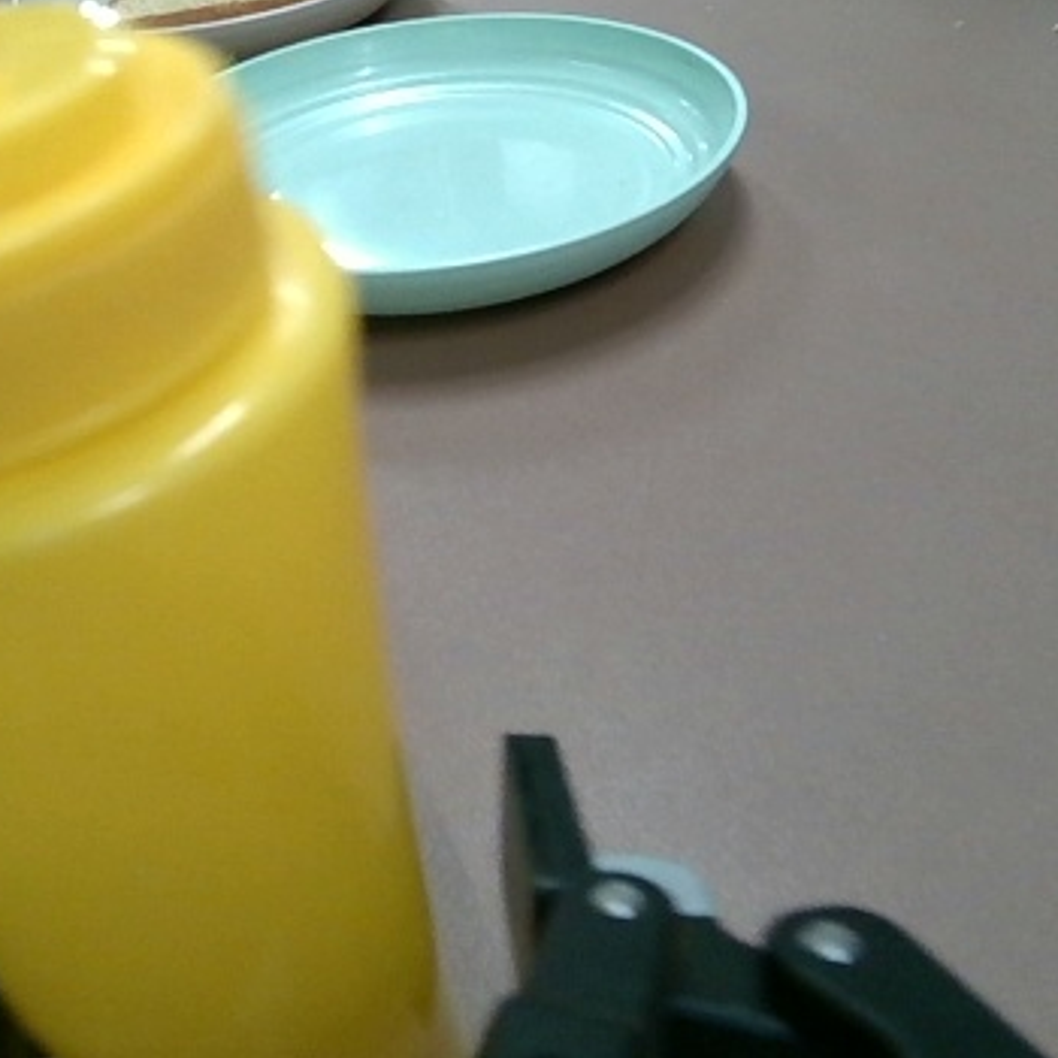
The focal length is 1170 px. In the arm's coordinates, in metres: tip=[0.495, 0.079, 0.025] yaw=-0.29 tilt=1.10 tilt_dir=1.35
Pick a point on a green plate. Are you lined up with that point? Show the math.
Green plate: at (473, 158)
Going straight down, the gripper lands at: (354, 920)
Error right in the image ≈ 0.036 m
Error up in the image ≈ 0.261 m
Image right, in the arm's axes = (cos(yaw), sin(yaw)) = (cos(-0.29), sin(-0.29)) = (0.958, -0.286)
Image up, in the arm's axes = (-sin(yaw), cos(yaw)) = (0.286, 0.958)
Move = error right * image right + error up * image up = 0.036 * (0.958, -0.286) + 0.261 * (0.286, 0.958) = (0.109, 0.240) m
Goal = tip + move = (0.495, 0.079) + (0.109, 0.240) = (0.604, 0.319) m
Distance to move = sqrt(0.109^2 + 0.240^2) = 0.264 m
Lined up (within 0.02 m)? 0.264 >= 0.02, so no
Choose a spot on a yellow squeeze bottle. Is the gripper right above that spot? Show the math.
Yellow squeeze bottle: at (4, 476)
Going straight down, the gripper lands at: (354, 920)
Error right in the image ≈ 0.003 m
Error up in the image ≈ -0.055 m (as if seen from straight overhead; perspective puts the point's pixel above the landing spot)
Image right, in the arm's axes = (cos(yaw), sin(yaw)) = (cos(-0.29), sin(-0.29)) = (0.958, -0.286)
Image up, in the arm's axes = (-sin(yaw), cos(yaw)) = (0.286, 0.958)
Move = error right * image right + error up * image up = 0.003 * (0.958, -0.286) + (-0.055) * (0.286, 0.958) = (-0.013, -0.054) m
Goal = tip + move = (0.495, 0.079) + (-0.013, -0.054) = (0.482, 0.025) m
Distance to move = sqrt((-0.013)^2 + (-0.054)^2) = 0.056 m
Lined up (within 0.02 m)? 0.056 >= 0.02, so no
